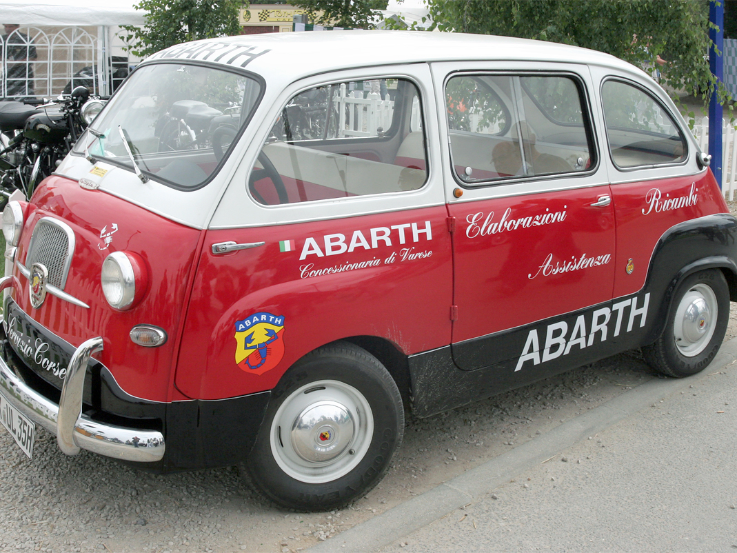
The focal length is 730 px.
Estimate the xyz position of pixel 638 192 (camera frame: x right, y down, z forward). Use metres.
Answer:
(1.52, -0.47, 4.13)

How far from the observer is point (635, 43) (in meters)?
7.36

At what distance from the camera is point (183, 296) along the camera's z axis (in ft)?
8.86

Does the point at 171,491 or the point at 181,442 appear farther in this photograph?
the point at 171,491

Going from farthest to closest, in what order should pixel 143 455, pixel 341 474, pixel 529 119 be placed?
pixel 529 119 > pixel 341 474 > pixel 143 455

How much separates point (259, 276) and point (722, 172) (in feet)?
26.1

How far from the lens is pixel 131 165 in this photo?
3.27m

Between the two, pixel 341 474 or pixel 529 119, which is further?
pixel 529 119

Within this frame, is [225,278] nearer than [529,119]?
Yes

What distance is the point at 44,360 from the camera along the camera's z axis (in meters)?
3.08

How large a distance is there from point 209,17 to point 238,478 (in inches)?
305

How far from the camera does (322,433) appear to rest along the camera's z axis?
311 cm

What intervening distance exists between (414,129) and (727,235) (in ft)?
7.83

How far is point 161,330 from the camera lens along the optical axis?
2.71 m

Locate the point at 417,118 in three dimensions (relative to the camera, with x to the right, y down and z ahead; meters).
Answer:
(0.23, -0.73, 3.40)

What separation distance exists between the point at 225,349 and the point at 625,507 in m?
2.00

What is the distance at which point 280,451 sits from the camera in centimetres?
311

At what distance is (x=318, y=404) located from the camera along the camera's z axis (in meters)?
3.10

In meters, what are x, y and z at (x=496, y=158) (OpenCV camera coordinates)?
(0.66, -0.60, 3.76)

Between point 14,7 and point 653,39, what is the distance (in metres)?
9.86

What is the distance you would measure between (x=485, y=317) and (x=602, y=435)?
1.12 m

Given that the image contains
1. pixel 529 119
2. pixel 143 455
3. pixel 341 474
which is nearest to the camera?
pixel 143 455

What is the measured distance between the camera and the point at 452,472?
3.67m
